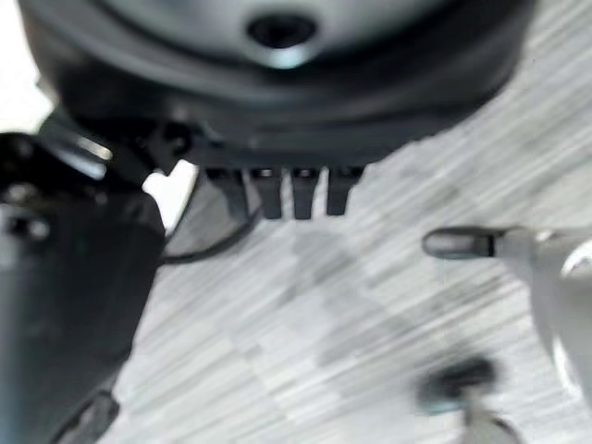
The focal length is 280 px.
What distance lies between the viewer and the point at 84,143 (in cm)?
6.3

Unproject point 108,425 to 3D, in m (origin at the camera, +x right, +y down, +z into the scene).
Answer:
(-0.058, 0.060, 0.086)

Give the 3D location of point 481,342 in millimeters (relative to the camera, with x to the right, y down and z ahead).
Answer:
(393, 235, 590)

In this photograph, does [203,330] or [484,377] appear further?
[203,330]

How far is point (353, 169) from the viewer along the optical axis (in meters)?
0.11

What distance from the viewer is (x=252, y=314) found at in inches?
28.98

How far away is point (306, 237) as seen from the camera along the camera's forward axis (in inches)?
25.43

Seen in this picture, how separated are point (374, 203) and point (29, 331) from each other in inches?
22.99

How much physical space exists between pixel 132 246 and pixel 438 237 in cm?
59.8

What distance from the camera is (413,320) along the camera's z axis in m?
0.62

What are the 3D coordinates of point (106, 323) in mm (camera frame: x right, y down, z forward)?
(-51, 25, 75)

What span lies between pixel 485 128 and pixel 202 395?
3.365 feet

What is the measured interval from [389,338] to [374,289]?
0.12 metres

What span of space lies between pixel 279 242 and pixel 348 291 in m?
0.20

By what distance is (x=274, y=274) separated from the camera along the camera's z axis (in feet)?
2.27

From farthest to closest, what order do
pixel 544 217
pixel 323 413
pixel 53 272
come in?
pixel 323 413 > pixel 544 217 > pixel 53 272

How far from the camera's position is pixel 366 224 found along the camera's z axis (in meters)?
0.60

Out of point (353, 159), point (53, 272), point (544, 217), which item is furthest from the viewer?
point (544, 217)

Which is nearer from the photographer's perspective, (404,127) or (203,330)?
(404,127)

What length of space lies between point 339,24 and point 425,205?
58.4 centimetres

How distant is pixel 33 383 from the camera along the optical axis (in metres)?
0.06

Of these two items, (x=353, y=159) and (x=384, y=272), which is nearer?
(x=353, y=159)

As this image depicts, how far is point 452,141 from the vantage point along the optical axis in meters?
0.54
